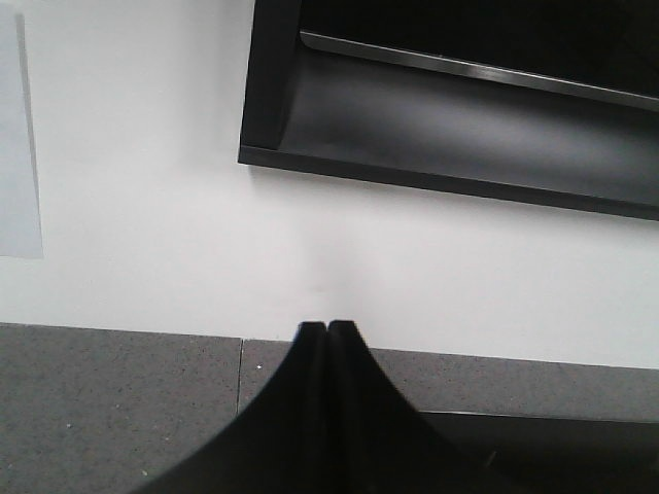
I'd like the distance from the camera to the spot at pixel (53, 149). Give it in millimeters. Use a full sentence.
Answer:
Relative to the camera, the spot at pixel (53, 149) sits at a depth of 518 mm.
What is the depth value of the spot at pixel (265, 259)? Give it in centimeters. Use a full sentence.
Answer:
In this image, the depth of the spot at pixel (265, 259) is roughly 62.6 cm.
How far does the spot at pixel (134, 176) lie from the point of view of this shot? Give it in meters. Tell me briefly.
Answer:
The depth of the spot at pixel (134, 176) is 0.545 m.
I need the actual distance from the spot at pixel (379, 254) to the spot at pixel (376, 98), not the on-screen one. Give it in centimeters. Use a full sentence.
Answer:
Measured point to point, the spot at pixel (379, 254) and the spot at pixel (376, 98) are 22.3 cm apart.
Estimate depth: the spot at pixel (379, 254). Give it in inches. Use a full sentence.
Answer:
The estimated depth of the spot at pixel (379, 254) from the camera is 25.2 in.
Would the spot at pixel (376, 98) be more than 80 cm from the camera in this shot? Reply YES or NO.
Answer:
NO
